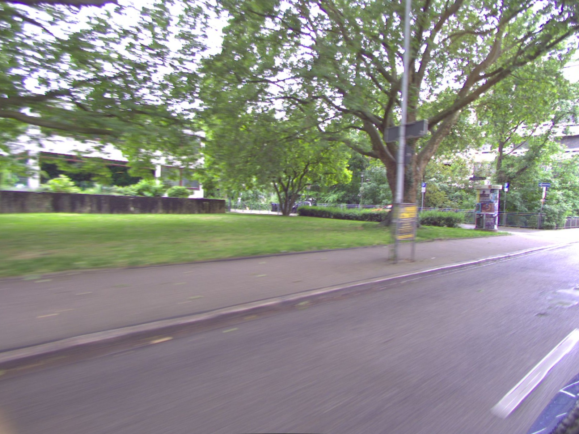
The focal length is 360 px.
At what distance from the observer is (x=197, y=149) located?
1717 cm

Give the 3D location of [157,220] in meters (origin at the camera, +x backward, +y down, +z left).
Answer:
(-17.74, 0.18, 6.56)

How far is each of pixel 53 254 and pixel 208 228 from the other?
25.7 feet

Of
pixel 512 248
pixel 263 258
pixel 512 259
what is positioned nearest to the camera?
pixel 263 258

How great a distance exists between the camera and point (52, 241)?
9406 mm

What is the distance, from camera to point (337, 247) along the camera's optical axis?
1105cm

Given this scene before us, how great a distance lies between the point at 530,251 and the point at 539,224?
58.5 ft

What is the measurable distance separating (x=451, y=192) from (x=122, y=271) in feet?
137

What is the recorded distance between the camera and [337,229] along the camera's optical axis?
16420mm

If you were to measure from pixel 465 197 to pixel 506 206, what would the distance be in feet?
28.8

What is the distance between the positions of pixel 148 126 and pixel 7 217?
11.5 m

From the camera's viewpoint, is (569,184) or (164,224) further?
(569,184)

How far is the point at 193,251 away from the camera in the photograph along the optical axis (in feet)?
28.2

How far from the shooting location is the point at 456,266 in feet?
32.2

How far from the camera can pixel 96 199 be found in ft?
77.3

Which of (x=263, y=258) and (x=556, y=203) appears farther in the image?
(x=556, y=203)

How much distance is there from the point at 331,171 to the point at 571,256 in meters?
22.2

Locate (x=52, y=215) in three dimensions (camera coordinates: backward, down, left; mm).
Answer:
(-18979, -92, 12676)

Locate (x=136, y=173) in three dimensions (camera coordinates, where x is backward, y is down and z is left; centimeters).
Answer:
(-1922, -226, 830)

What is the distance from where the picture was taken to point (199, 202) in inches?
1177

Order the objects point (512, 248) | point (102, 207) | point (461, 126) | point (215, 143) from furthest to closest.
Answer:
point (461, 126) > point (102, 207) > point (215, 143) > point (512, 248)

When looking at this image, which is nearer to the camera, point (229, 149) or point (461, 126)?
point (229, 149)

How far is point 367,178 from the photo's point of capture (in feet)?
145
